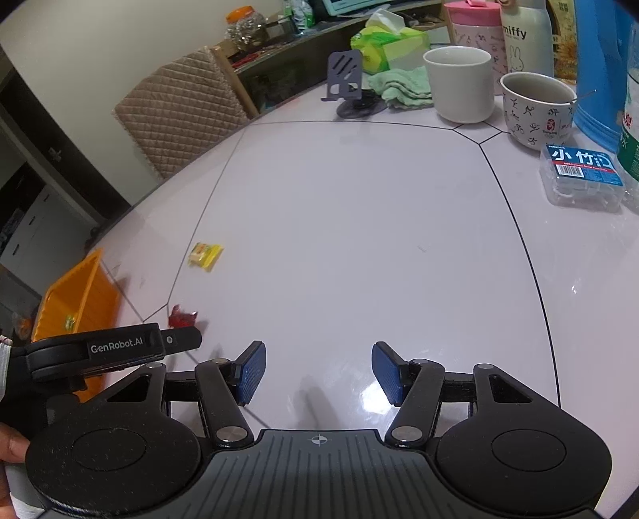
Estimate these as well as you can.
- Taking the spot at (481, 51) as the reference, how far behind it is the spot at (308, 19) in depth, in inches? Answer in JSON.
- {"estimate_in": 23.7}
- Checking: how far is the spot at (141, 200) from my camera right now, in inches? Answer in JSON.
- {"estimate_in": 21.1}
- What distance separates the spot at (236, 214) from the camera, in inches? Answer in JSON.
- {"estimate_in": 14.1}
